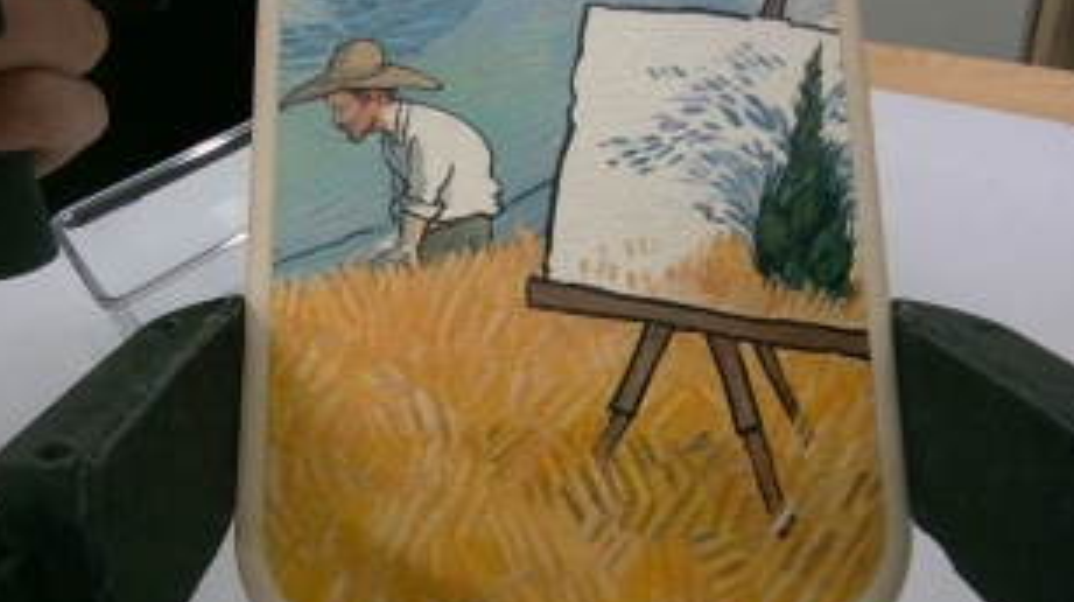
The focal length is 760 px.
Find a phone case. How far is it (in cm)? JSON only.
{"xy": [571, 474], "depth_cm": 8.2}
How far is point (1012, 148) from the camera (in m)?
0.335
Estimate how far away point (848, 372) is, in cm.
8.4
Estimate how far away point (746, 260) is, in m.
0.085
